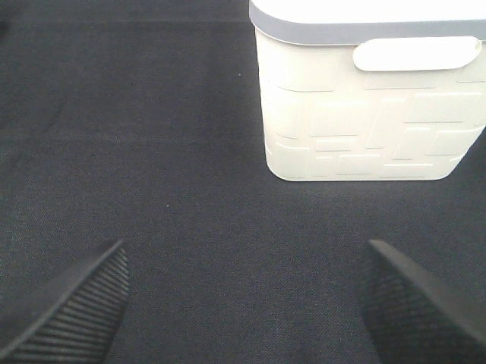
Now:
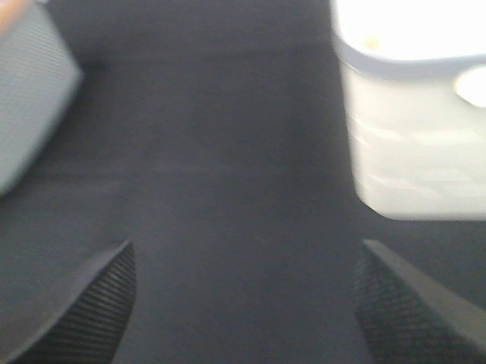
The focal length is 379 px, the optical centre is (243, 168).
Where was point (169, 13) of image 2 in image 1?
out of view
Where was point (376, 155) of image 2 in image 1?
[283, 121]
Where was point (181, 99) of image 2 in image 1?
[90, 66]
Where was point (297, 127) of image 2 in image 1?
[212, 99]
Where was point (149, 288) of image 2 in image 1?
[49, 260]
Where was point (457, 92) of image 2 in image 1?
[353, 59]
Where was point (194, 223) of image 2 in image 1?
[101, 192]
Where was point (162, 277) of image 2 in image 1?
[64, 248]
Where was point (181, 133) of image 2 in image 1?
[89, 101]
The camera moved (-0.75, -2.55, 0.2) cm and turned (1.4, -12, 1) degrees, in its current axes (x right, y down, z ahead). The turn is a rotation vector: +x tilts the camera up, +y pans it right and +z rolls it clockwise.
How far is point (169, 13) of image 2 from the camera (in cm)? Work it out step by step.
Match in image 1: out of view, so can't triangulate
Depth ≈ 84.9 cm
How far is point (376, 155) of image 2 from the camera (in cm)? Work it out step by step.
Match in image 1: (283, 121)
Lens distortion: small
Corrected for the turn = (283, 121) rotated by (-1.4, 12, -1) degrees = (365, 127)
Disparity in y = 127 - 155 = -28 px
Pixels from centre = 127 - 168 = -41 px
Depth = (focal length · move down - pixels from centre · move ahead) / disparity = (379 · (-2.55) - (-41) · 0.2) / (-28) = (-966.45 - (-8.2)) / (-28) = -958.25 / (-28) = 34.2 cm
